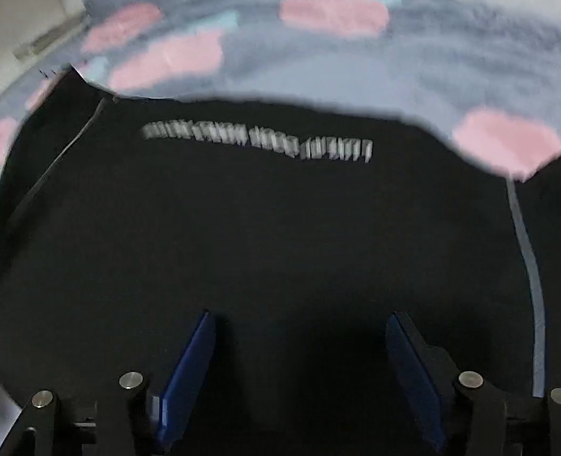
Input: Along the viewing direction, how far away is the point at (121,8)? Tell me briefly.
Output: Depth: 78.2 cm.
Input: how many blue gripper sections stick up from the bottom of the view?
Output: Two
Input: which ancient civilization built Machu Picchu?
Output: The Inca
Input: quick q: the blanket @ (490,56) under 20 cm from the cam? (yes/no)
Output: No
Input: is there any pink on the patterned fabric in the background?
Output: Yes, it has pink patches on it.
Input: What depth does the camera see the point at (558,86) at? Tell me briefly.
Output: Approximately 33.4 cm.
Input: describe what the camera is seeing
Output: A piece of black fabric, possibly a garment, is spread out over a greyish-blue patterned cloth with pink patches. It has a row of pale markings near the top and thin light lines toward the sides. Dark gripper parts with blue sections show at the bottom edge.
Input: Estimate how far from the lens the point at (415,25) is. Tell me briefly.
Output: Somewhere near 46.9 cm.
